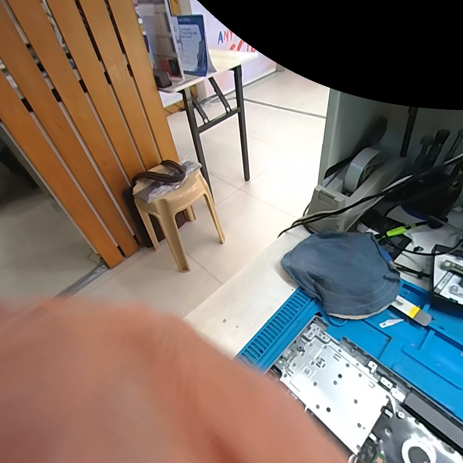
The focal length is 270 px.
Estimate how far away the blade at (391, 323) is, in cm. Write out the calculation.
Edges: (379, 326), (403, 319)
Real size ≈ 3.5 cm
Size in pixels = √((403 - 379)² + (326 - 319)²) = 25 px
Distance from the camera = focal length · real size / size in pixels = 270 · 3.5 / 25 = 37.8 cm
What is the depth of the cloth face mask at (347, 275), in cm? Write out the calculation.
Edges: (286, 272), (399, 273)
Real size ≈ 18.1 cm
Size in pixels = √((399 - 286)² + (273 - 272)²) = 113 px
Distance from the camera = focal length · real size / size in pixels = 270 · 18.1 / 113 = 43.2 cm
